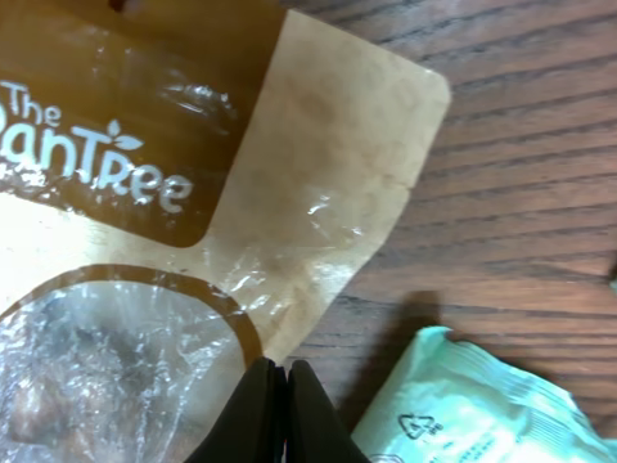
Tell me the distance from the viewpoint to pixel (405, 199). Use millimetres. No need to be exact.
=> 113 mm.
So is pixel (5, 313) further from the camera than 200 mm, would you say?
=> Nope.
Depth-wise, pixel (10, 125) or pixel (139, 313): which comes first?
=> Pixel (10, 125).
